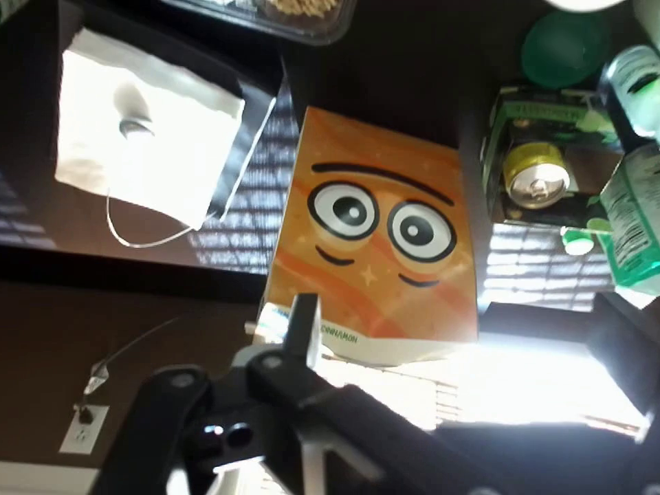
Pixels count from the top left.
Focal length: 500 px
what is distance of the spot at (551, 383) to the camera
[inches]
Approximately 51.9 in
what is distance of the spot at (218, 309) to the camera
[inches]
Approximately 54.8 in
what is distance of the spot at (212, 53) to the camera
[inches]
Approximately 20.8 in
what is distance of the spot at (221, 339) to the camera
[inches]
Approximately 52.3 in
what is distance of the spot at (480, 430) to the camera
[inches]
Approximately 3.7 in
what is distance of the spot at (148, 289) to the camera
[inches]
Approximately 56.7 in
